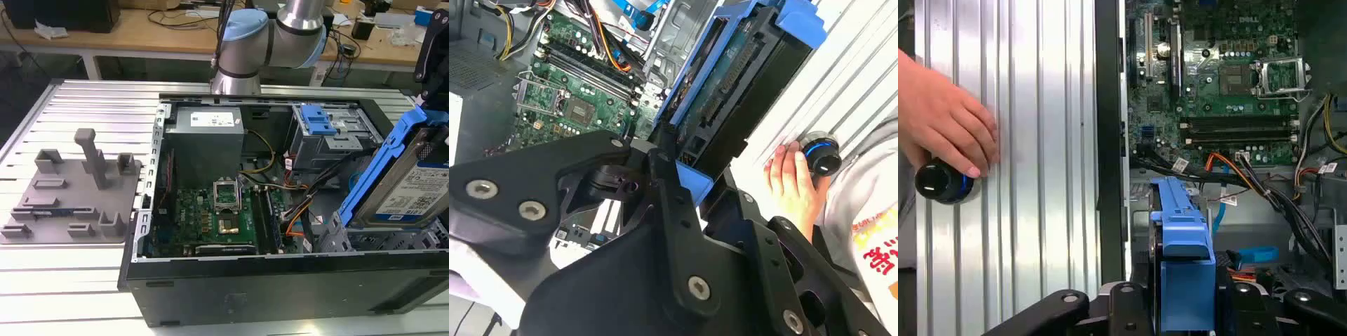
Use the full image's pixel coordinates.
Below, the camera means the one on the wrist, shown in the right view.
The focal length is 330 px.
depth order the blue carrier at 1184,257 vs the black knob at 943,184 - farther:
black knob
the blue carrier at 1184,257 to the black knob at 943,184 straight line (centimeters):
39.7
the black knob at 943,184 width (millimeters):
44
